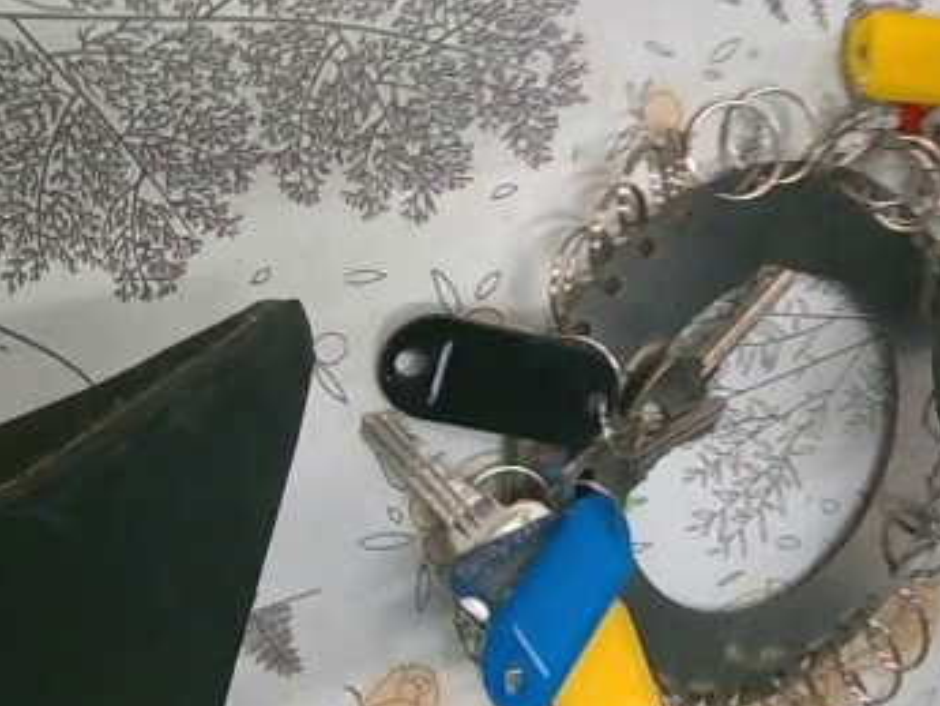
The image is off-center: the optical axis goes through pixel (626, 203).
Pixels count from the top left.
Question: Tell me where the silver key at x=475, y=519 is, measured from the fingertips: x, y, z in metres, camera axes x right, y down, z forward.
Answer: -0.030, 0.047, 0.071

Question: The black tag's position minus the fingertip position, in camera axes x right, y down, z forward, units of metres: what is it?
Answer: -0.034, 0.015, 0.060

